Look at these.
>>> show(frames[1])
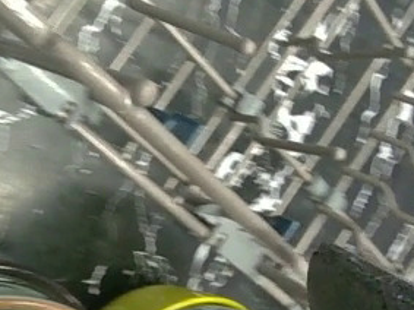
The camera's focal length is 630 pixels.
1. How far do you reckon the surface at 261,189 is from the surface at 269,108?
Somewhere around 1.9 in.
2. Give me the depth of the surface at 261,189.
Estimated at 14.9 in.
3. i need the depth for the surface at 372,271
Roughly 4.9 in.
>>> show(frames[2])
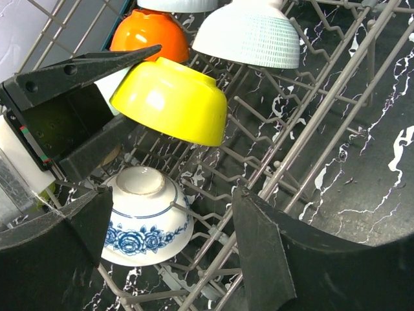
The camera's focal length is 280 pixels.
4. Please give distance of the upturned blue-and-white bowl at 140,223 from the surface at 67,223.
Somewhere around 6.5 in.
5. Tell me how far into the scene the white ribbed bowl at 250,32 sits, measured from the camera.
Depth: 10.0 in.
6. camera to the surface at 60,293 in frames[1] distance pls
Depth: 9.2 in.
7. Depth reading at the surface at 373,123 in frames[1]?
16.8 in.
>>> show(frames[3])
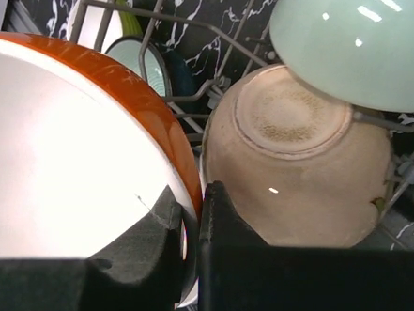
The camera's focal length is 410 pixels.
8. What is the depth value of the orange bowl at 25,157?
It's about 6.6 in away.
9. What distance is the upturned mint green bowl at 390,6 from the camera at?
Depth: 6.5 in.
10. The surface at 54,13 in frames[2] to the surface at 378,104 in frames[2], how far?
Approximately 28.5 in.
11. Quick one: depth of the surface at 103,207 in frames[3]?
Looks like 6.8 in.
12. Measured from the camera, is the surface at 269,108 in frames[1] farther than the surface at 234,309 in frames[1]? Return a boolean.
true
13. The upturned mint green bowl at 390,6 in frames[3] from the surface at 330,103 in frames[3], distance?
2.1 in
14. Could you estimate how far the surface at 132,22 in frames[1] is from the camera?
Looks like 11.6 in.
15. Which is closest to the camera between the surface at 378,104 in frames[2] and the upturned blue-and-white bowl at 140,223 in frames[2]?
The nearer one is the upturned blue-and-white bowl at 140,223 in frames[2].
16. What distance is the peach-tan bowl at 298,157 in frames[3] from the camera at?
Depth: 7.4 in.
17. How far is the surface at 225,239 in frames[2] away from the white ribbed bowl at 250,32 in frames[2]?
Somewhere around 8.4 in.
